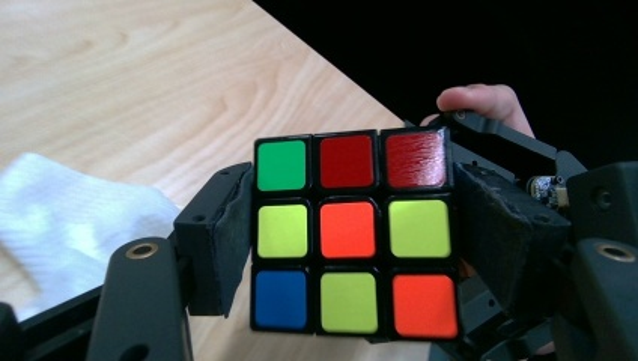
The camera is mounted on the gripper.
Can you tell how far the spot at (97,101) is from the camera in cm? Roughly 22.8 centimeters from the viewpoint.
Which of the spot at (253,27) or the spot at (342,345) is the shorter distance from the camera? The spot at (342,345), it seems.
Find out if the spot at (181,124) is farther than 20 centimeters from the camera Yes
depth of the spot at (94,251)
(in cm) The camera is 17.2 centimeters from the spot at (94,251).
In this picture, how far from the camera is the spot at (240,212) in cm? It's 8.7 centimeters away.
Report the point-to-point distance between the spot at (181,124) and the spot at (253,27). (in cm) It comes to 20.5 centimeters.
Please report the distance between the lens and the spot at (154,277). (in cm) It's 6.0 centimeters away.
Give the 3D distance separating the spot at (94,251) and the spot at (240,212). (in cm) Just about 13.4 centimeters.
